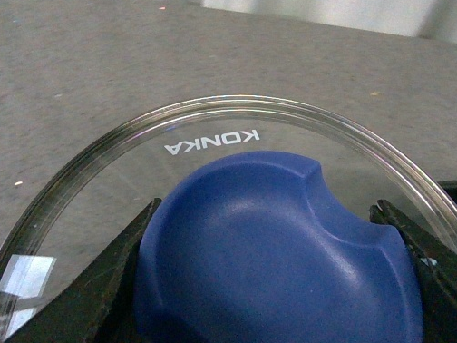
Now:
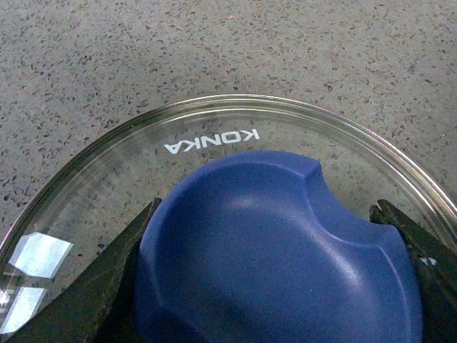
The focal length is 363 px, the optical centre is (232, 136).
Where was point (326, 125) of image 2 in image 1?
moved
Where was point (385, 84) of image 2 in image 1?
hidden
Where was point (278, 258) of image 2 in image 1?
moved
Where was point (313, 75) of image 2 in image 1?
hidden
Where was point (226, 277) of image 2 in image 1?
moved
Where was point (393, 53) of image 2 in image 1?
hidden
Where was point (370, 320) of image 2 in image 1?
on the gripper
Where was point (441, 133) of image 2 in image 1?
hidden
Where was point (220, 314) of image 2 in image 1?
on the gripper
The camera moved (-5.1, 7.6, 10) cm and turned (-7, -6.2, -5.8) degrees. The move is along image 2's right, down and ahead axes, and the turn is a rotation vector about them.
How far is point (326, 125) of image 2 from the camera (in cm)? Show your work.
In image 1: it moved, so can't triangulate
Estimated depth ≈ 15.6 cm
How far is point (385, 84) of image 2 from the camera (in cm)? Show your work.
In image 1: hidden, so can't triangulate
Estimated depth ≈ 17.9 cm
